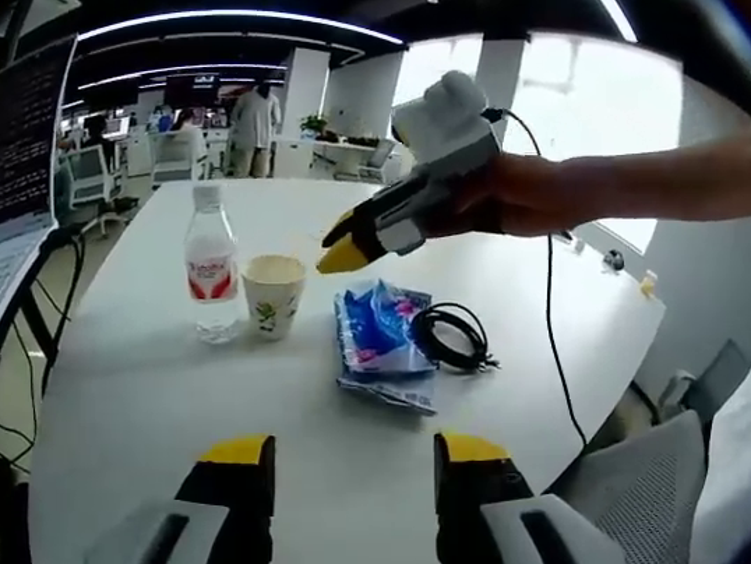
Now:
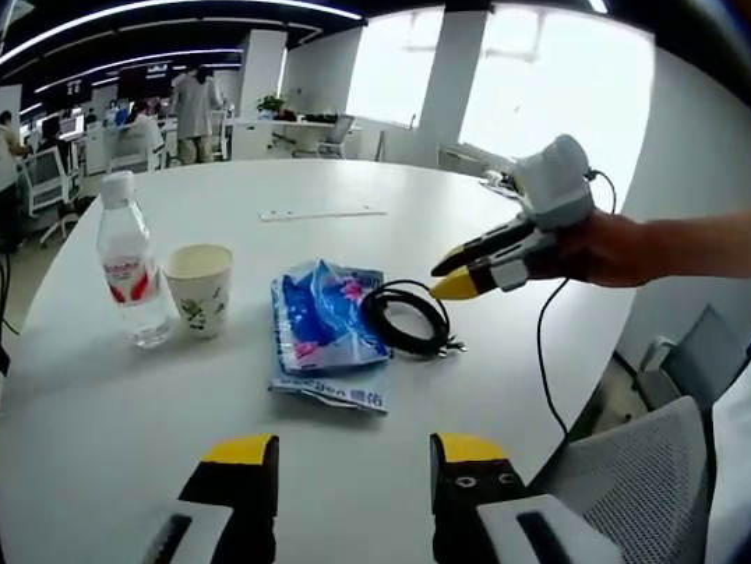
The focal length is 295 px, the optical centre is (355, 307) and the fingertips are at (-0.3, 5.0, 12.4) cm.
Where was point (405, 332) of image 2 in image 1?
[449, 348]
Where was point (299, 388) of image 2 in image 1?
[364, 387]
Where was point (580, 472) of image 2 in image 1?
[595, 480]
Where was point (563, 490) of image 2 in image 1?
[579, 497]
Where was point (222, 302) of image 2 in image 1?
[294, 308]
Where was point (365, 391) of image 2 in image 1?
[417, 394]
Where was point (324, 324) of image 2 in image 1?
[385, 335]
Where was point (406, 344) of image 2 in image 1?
[451, 358]
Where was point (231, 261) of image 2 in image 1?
[304, 273]
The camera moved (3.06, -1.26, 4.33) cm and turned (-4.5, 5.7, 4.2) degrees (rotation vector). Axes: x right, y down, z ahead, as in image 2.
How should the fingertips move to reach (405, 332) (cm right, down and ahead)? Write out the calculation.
In image 1: (449, 348)
Lens distortion: too large to triangulate
Depth ≈ 31.3 cm
Right of the camera = (x − centre x) × depth ÷ focal length = (405 − 355) × 31.3 ÷ 295 = 5.3 cm
Down from the camera = (y − centre y) × depth ÷ focal length = (332 − 307) × 31.3 ÷ 295 = 2.7 cm
From the fingertips = (right, down, depth) − fingertips = (5.3, 2.7, 31.3) − (-0.3, 5.0, 12.4) = (5.6, -2.3, 18.9) cm
If I closed now, would that point be between the fingertips? no
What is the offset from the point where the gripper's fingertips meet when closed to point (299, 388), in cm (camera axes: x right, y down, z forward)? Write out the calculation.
In image 1: (364, 387)
Lens distortion: small
Without the rotation = (364, 387) rotated by (4.5, -5.7, -4.2) degrees = (340, 363)
Disparity in x = 340 − 299 = 41 px
Pixels from centre = 340 − 355 = -15 px
Depth = (focal length × move right − pixels from centre × move ahead) ÷ disparity = (295 × 3.06 − (-15) × 4.33) ÷ 41 = (902.7 − (-64.95)) ÷ 41 = 967.65 ÷ 41 = 23.6 cm
Right of the camera ≈ -4.6 cm
Down from the camera ≈ 6.8 cm
From the fingertips = (right, down, depth) − fingertips = (-4.6, 6.8, 23.6) − (-0.3, 5.0, 12.4) = (-4.3, 1.8, 11.2) cm
If I closed now, would that point be between the fingertips? no
